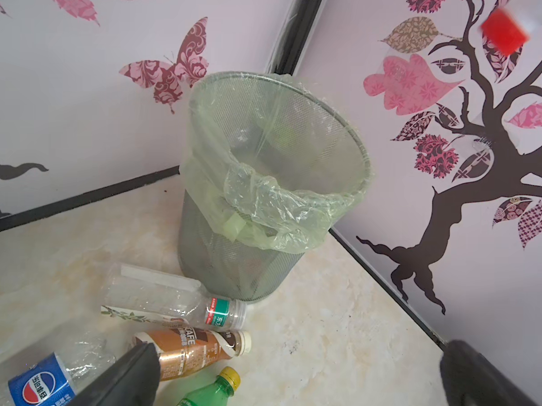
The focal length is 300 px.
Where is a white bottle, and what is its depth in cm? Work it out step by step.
Pixel: (144, 294)
Opposite edges: (104, 286), (244, 317)
Size in the image = √((244 − 104)² + (317 − 286)²) = 143 px
True size ≈ 20.1 cm
Depth = focal length × true size ÷ size in the image = 300 × 20.1 ÷ 143 = 42.2 cm
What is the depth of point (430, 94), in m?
0.57
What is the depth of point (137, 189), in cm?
60.0
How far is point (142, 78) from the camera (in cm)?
53.3
